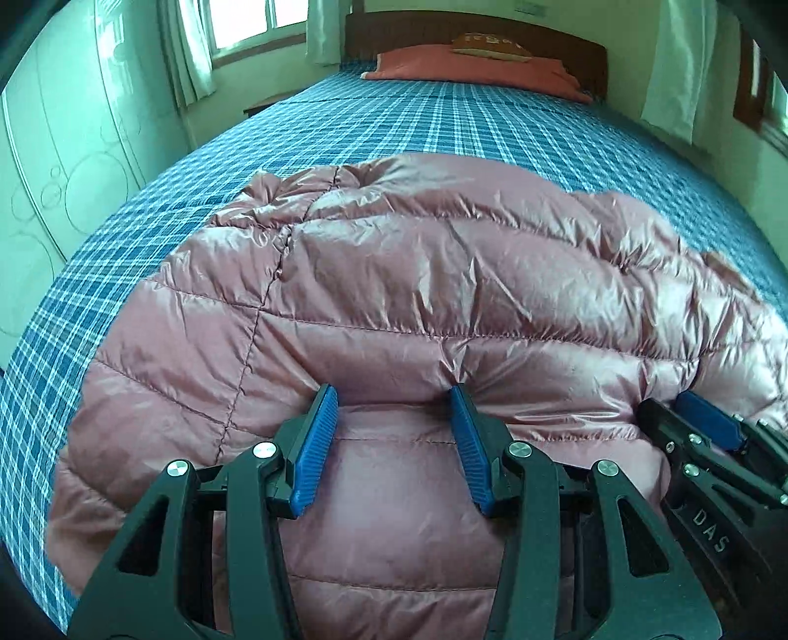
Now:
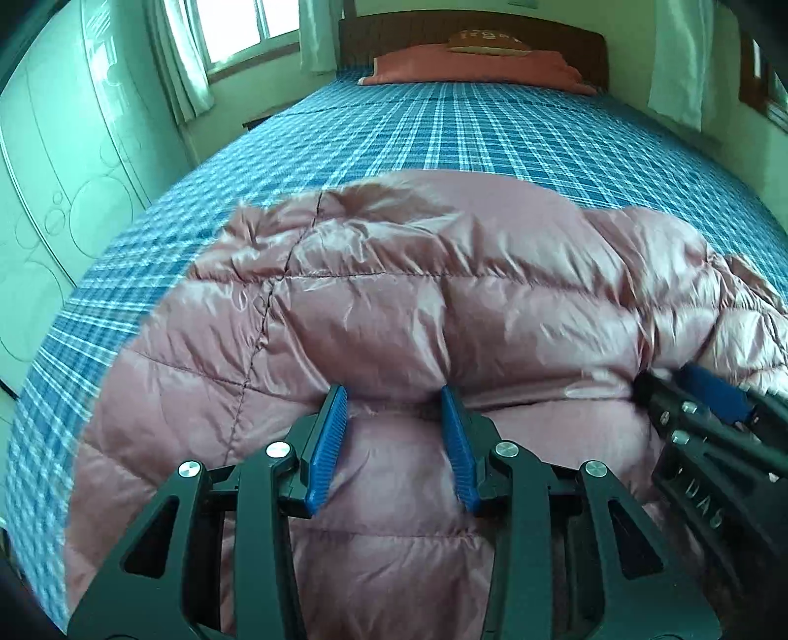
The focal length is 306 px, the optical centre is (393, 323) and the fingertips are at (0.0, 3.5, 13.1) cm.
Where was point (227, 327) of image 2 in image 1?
[249, 260]
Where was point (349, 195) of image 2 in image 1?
[364, 169]
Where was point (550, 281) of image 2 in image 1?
[538, 229]
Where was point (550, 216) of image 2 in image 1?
[537, 188]
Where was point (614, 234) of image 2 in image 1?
[592, 207]
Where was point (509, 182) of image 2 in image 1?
[501, 163]
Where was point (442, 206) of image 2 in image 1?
[445, 176]
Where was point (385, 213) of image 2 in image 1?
[396, 182]
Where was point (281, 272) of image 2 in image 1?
[300, 219]
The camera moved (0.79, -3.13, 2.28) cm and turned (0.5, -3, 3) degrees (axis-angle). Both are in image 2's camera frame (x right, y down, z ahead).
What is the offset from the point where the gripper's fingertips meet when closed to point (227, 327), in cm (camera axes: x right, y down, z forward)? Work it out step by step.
In image 1: (249, 260)
Lens distortion: too large to triangulate
Depth by eye ≈ 12.4 cm
Right of the camera ≈ -7.5 cm
Down from the camera ≈ 0.2 cm
From the fingertips = (right, down, depth) − fingertips = (-7.5, 0.2, 12.4) − (0.0, 3.5, 13.1) = (-7.5, -3.3, -0.7) cm
Is that point where the fingertips would close? no
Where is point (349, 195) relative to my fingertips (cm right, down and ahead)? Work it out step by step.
In image 1: (364, 169)
Lens distortion: too large to triangulate
Depth by eye ≈ 17.2 cm
Right of the camera ≈ -2.7 cm
Down from the camera ≈ -7.7 cm
From the fingertips = (right, down, depth) − fingertips = (-2.7, -7.7, 17.2) − (0.0, 3.5, 13.1) = (-2.7, -11.2, 4.1) cm
Is that point where the fingertips would close? no
